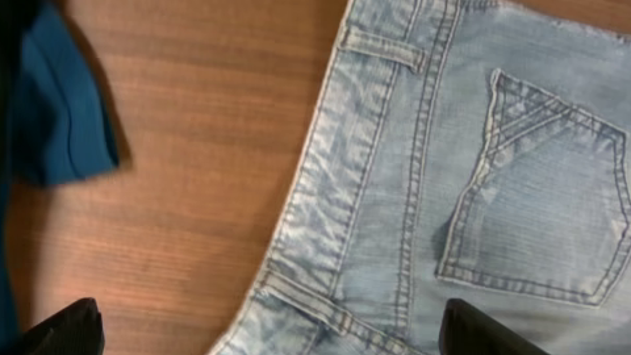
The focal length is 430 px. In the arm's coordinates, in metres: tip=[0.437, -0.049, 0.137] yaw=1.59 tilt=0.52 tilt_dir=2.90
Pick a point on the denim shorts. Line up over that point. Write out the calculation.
Denim shorts: at (492, 189)
Spot straight below the gripper: (234, 238)
Offset right in the picture: about 0.163 m
Offset up in the picture: about 0.029 m
Picture right, in the arm's axes = (cos(yaw), sin(yaw)) = (cos(1.59), sin(1.59)) = (-0.019, 1.000)
Picture up, in the arm's axes = (-sin(yaw), cos(yaw)) = (-1.000, -0.019)
Move = offset right * picture right + offset up * picture up = 0.163 * (-0.019, 1.000) + 0.029 * (-1.000, -0.019) = (-0.032, 0.162) m
New position = tip + move = (0.437, -0.049) + (-0.032, 0.162) = (0.405, 0.113) m
Distance to move = sqrt((-0.032)^2 + 0.162^2) = 0.165 m
Lined up already (within 0.02 m)? 0.165 >= 0.02, so no
